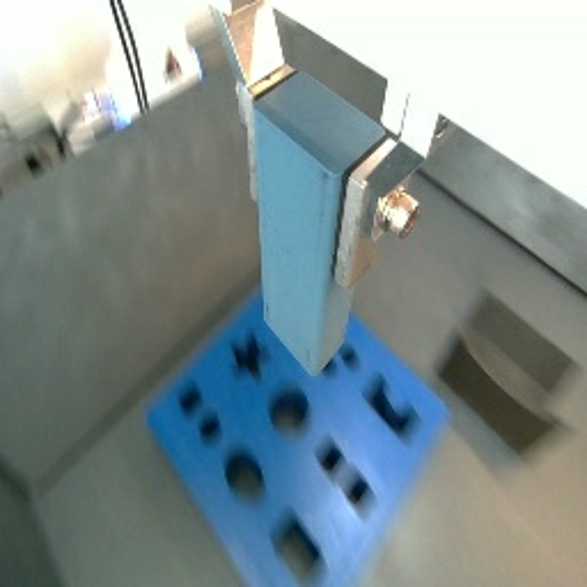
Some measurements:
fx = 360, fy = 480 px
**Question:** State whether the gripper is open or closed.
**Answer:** Closed around an object

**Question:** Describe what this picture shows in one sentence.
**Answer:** A gripper holds a blue-grey rectangular block above a bright blue board with variously shaped holes, inside a grey bin.

**Question:** the depth at point (409, 514), in millimetres? Number only.
**Answer:** 373

**Question:** Could you estimate how far point (466, 393) is from the camera, in millimetres? Number only.
**Answer:** 422

**Question:** camera to the block seen at (299, 241) distance pls
(in millimetres) Number only.
**Answer:** 143

